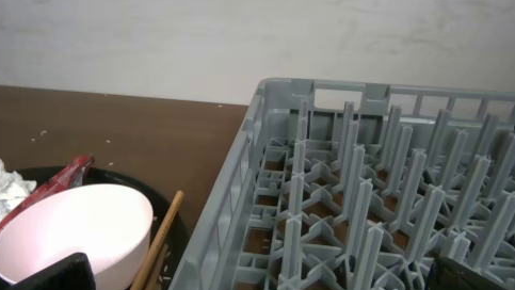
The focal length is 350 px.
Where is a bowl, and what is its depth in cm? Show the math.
Position in the image: (77, 234)
Edges: (13, 219), (146, 255)
Span in the image = sqrt((146 - 13)^2 + (255 - 219)^2) = 138 px
Real span ≈ 11.8 cm
Depth = focal length * real span / span in the image = 350 * 11.8 / 138 = 29.9 cm
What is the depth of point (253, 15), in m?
0.574
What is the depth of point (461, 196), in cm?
33.0
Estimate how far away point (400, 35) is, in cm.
54.5
